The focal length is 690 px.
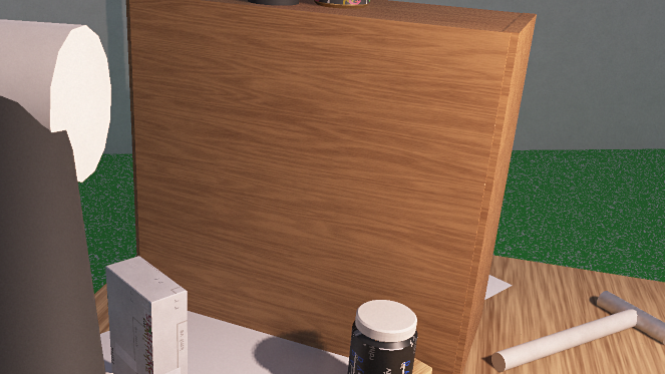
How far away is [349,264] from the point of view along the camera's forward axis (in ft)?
2.748

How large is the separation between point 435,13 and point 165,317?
0.455 m

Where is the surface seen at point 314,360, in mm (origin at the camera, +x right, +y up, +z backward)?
(-23, -222, -871)

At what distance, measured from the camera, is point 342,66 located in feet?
2.493

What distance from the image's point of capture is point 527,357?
88.7 cm

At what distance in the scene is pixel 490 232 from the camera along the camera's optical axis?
0.853 meters

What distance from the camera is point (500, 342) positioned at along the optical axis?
3.102 ft

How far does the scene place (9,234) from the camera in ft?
1.169

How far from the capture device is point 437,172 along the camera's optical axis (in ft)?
2.497

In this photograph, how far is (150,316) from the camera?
0.666m

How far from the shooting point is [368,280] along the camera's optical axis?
0.835 metres

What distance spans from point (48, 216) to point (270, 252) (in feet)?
1.663

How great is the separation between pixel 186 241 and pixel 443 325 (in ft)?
1.167

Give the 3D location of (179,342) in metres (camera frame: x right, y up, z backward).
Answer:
(-0.159, -0.162, -0.701)

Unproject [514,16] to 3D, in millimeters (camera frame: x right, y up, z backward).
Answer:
(211, 199, -818)

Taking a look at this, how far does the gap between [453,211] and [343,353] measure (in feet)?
0.824
